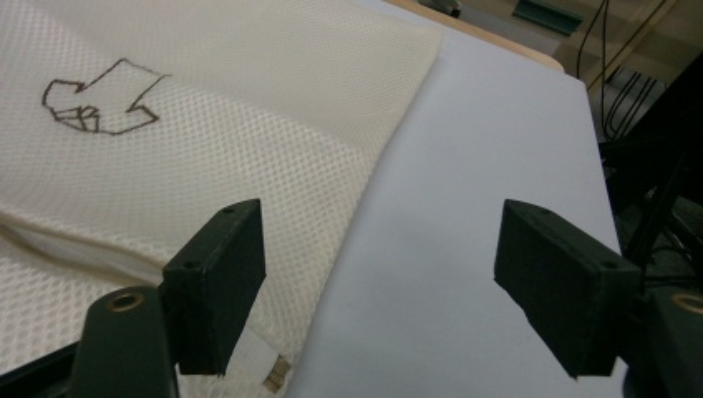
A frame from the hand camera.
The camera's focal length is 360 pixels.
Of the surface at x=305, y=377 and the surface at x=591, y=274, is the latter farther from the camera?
Nope.

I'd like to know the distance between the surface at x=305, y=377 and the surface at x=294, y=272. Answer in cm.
3.9

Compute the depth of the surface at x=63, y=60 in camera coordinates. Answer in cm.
20.7

